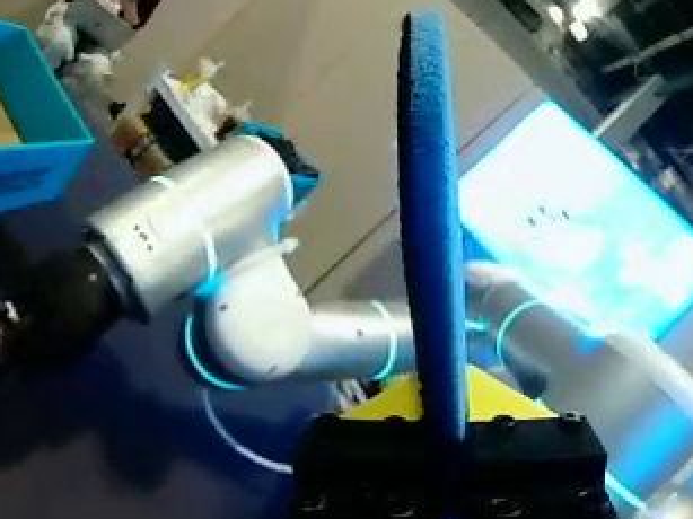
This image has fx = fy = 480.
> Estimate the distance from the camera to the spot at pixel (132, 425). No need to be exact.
Around 2 ft.
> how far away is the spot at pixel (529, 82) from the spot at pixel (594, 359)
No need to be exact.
approx 7 ft
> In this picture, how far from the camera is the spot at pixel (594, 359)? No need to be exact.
Around 1 ft.
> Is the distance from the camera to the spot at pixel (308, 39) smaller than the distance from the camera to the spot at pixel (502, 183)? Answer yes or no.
no
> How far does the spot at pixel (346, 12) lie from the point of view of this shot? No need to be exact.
It's roughly 7 ft from the lens.
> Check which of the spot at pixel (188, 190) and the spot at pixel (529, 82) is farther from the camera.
It's the spot at pixel (529, 82).
